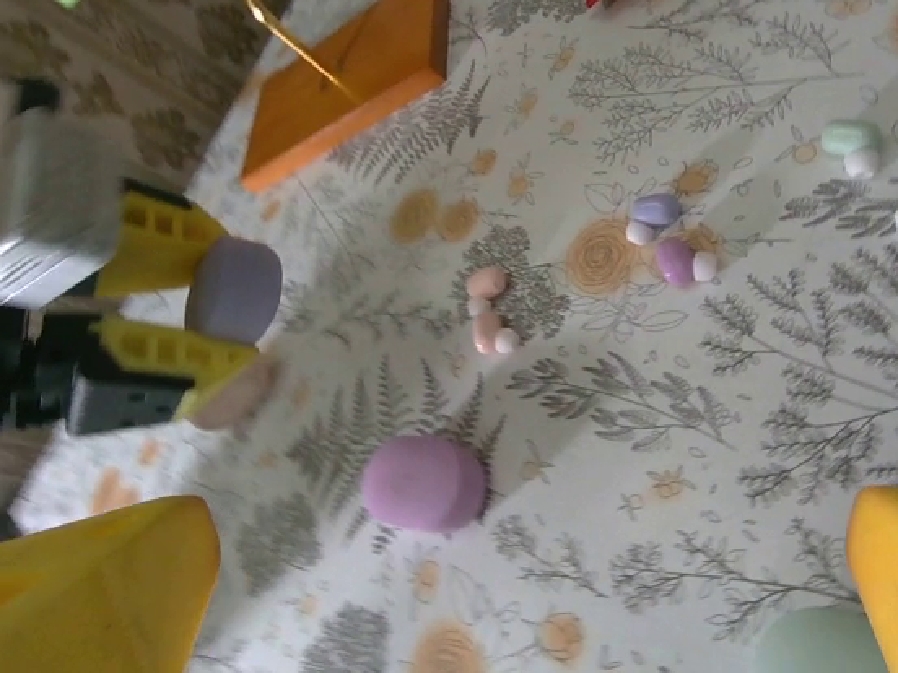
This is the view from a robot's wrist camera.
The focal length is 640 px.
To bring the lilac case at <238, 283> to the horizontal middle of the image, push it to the right.
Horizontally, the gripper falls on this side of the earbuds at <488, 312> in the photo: right
